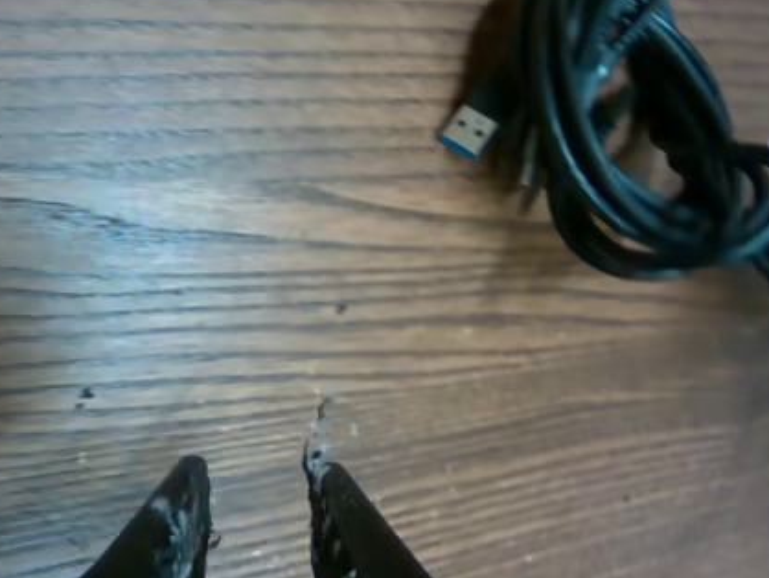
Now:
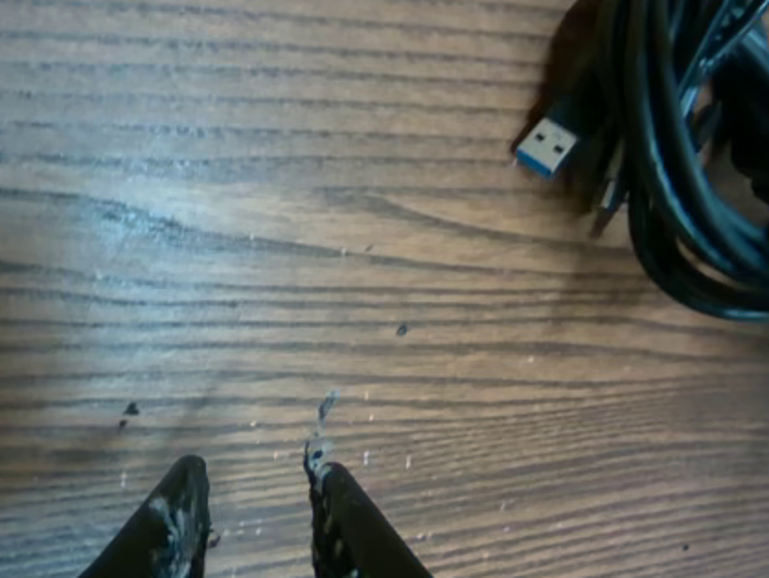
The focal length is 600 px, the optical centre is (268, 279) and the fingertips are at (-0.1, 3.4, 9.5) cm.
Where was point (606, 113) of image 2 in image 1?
[518, 99]
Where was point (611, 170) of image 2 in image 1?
[527, 151]
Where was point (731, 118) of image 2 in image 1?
[645, 96]
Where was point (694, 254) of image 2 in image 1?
[606, 224]
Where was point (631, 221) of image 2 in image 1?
[550, 197]
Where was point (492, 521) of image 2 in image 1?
[439, 482]
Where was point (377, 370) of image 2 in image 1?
[320, 347]
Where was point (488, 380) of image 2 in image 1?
[428, 351]
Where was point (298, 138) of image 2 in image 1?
[231, 136]
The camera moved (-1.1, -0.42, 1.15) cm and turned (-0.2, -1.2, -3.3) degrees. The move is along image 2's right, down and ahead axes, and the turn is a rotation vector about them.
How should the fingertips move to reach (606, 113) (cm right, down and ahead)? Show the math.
Match in image 1: (518, 99)
Lens distortion: small
Corrected for the turn = (518, 99) rotated by (0.2, 1.2, 3.3) degrees = (543, 110)
Shift in x = 543 - 606 = -63 px
Pixels from centre = 543 - 268 = 275 px
Depth = (focal length * move right - pixels from centre * move ahead) / shift = (600 * (-1.1) - 275 * 1.15) / (-63) = (-660 - 316.25) / (-63) = -976.25 / (-63) = 15.5 cm
Right of the camera = (x - centre x) * depth / focal length = (606 - 268) * 15.5 / 600 = 8.7 cm
Down from the camera = (y - centre y) * depth / focal length = (113 - 279) * 15.5 / 600 = -4.3 cm
From the fingertips = (right, down, depth) - fingertips = (8.7, -4.3, 15.5) - (-0.1, 3.4, 9.5) = (8.8, -7.7, 6.0) cm
Would the fingertips close on that exact spot? no
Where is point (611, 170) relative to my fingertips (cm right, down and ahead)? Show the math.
Match in image 1: (527, 151)
Lens distortion: small
Corrected for the turn = (527, 151) rotated by (0.2, 1.2, 3.3) degrees = (549, 163)
Shift in x = 549 - 611 = -62 px
Pixels from centre = 549 - 268 = 281 px
Depth = (focal length * move right - pixels from centre * move ahead) / shift = (600 * (-1.1) - 281 * 1.15) / (-62) = (-660 - 323.15) / (-62) = -983.15 / (-62) = 15.9 cm
Right of the camera = (x - centre x) * depth / focal length = (611 - 268) * 15.9 / 600 = 9.1 cm
Down from the camera = (y - centre y) * depth / focal length = (170 - 279) * 15.9 / 600 = -2.9 cm
From the fingertips = (right, down, depth) - fingertips = (9.1, -2.9, 15.9) - (-0.1, 3.4, 9.5) = (9.2, -6.3, 6.4) cm
Would the fingertips close on that exact spot? no
